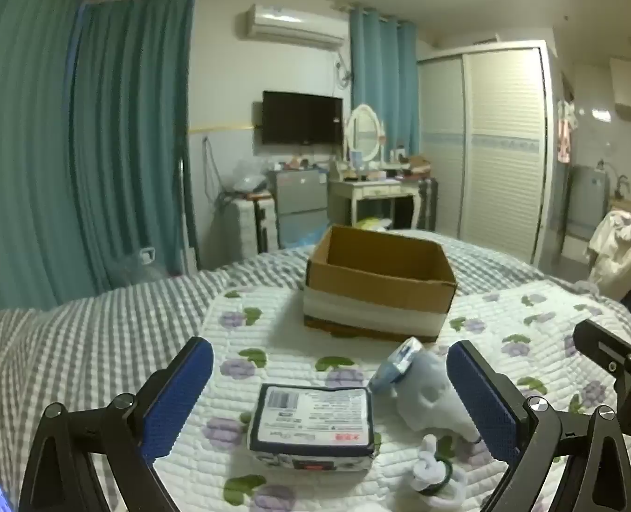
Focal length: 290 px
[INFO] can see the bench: false
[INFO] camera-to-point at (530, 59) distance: 53.2 inches
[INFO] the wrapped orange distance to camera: not in this picture
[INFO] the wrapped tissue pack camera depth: 8.8 inches
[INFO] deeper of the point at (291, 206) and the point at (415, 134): the point at (415, 134)
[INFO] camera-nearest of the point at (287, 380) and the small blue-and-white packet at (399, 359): the small blue-and-white packet at (399, 359)
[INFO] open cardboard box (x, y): (378, 280)
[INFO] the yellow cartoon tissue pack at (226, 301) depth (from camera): yellow cartoon tissue pack not found
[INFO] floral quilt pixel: (273, 333)
